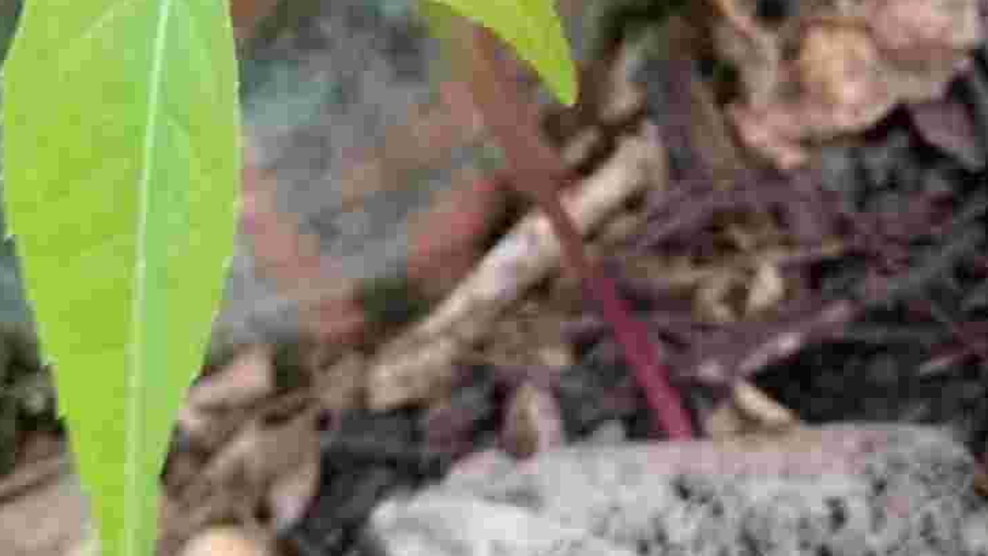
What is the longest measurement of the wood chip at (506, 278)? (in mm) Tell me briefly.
Roughly 39 mm.
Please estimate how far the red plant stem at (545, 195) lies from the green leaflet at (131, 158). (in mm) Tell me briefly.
~63 mm
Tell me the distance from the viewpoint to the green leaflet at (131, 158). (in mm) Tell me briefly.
About 138 mm.
